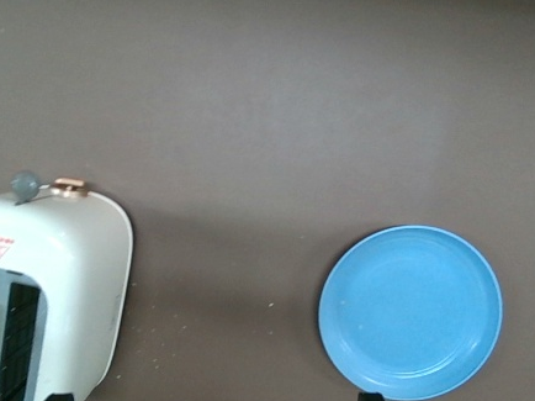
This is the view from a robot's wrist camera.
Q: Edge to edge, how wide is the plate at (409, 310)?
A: 197 mm
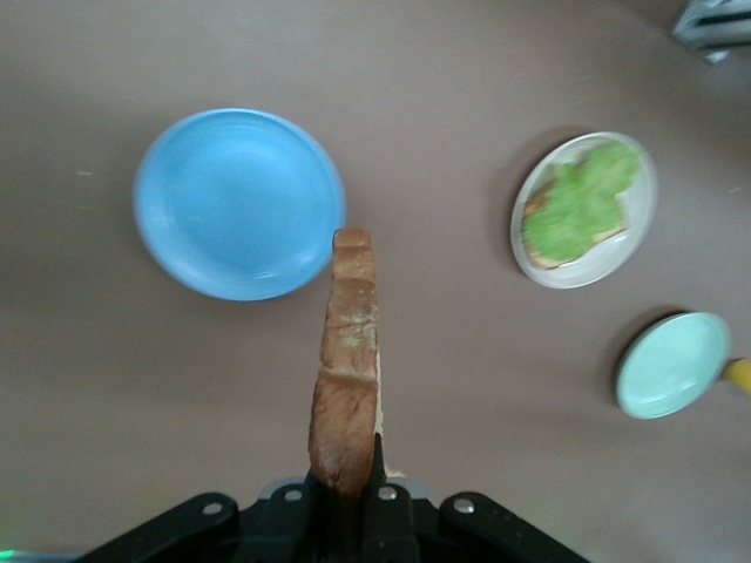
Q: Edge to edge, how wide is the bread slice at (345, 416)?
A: 19 mm
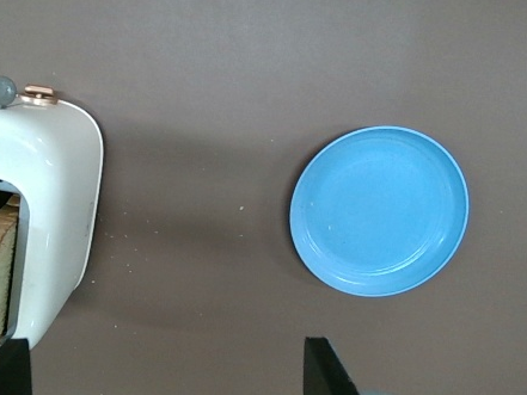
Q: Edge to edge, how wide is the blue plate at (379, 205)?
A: 198 mm
